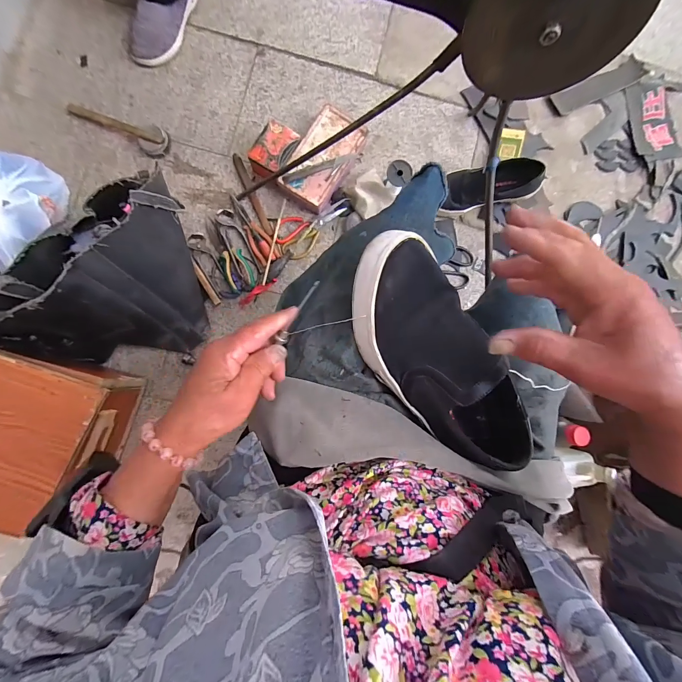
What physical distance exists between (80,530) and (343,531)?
0.625 ft

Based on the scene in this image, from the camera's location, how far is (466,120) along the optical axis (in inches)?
32.61

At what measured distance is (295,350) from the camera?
13.34 inches

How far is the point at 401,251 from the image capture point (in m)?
0.27

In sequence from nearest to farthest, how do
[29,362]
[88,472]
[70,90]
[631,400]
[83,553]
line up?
[631,400]
[83,553]
[88,472]
[29,362]
[70,90]

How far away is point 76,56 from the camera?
76.9 cm

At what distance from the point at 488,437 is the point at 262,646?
12.35 inches

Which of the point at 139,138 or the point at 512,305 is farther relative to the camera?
the point at 139,138

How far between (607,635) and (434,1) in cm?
55.2

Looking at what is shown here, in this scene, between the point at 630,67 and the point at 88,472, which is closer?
the point at 88,472

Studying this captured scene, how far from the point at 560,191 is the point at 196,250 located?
0.95m

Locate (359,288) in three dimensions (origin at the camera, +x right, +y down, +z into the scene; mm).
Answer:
(17, -48, 286)

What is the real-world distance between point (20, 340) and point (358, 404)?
677mm

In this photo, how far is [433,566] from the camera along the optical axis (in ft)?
0.75

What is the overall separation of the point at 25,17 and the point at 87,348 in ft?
2.59

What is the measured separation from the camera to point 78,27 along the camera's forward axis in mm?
773

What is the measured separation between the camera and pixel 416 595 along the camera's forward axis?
0.655ft

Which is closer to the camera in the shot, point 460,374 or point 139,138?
point 460,374

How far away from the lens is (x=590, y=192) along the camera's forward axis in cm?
85.2

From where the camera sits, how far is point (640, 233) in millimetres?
837

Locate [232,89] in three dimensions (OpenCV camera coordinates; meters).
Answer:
(-0.276, -0.637, 0.801)

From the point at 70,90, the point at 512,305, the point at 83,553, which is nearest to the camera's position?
the point at 83,553

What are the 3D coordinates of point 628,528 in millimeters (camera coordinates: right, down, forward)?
(208, 136, 229)
